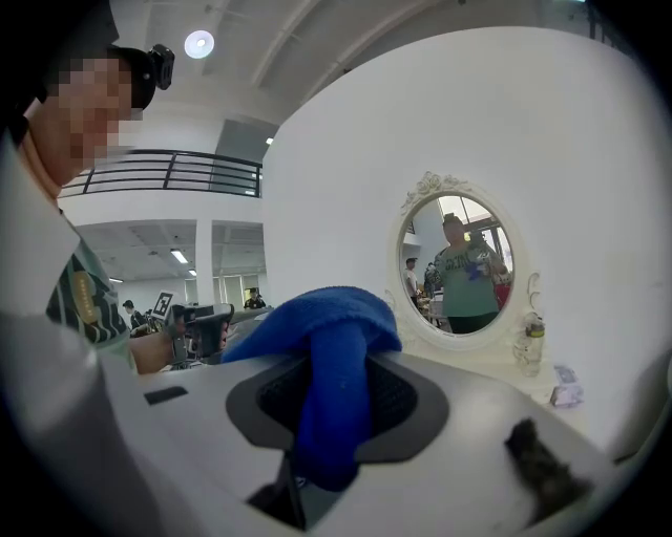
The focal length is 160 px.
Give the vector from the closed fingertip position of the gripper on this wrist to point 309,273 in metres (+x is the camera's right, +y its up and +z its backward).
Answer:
(-0.236, 0.013, -1.197)

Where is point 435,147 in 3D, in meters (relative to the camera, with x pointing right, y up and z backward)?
(0.419, 0.526, -0.526)

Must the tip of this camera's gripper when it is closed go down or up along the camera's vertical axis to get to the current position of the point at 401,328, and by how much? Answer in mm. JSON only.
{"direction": "down", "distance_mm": 229}

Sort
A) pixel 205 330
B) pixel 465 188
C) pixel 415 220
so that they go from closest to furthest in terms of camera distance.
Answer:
pixel 205 330
pixel 465 188
pixel 415 220

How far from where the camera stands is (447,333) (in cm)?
55.9

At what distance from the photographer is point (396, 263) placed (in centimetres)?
69.6

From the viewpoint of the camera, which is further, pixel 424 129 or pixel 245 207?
pixel 245 207

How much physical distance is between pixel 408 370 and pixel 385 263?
731 mm

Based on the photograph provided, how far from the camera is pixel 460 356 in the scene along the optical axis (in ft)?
1.60

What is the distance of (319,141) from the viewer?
115.0 cm

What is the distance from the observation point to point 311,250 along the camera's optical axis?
1.26 meters

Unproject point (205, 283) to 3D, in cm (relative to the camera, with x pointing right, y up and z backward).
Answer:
(-168.6, -19.3, -166.3)

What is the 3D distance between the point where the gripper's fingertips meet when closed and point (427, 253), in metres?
0.67

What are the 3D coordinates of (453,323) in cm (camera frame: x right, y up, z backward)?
(46.7, -22.5, -54.8)

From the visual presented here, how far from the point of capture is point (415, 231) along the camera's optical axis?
663 millimetres

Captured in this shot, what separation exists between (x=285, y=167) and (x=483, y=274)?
211.6 centimetres

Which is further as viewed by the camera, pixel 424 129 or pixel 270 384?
pixel 424 129

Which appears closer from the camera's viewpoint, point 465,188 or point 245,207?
point 465,188

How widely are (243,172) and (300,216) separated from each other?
235.9 cm

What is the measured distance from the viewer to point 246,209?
7.367 ft

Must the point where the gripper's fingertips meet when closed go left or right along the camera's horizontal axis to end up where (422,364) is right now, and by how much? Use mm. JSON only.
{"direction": "right", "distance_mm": 50}

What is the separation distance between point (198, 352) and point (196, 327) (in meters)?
0.07

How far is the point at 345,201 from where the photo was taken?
3.110ft

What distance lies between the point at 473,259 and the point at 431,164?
43.3 cm

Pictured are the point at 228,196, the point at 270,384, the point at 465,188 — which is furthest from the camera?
the point at 228,196

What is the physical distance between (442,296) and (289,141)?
226.0cm

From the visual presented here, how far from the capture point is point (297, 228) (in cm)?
143.5
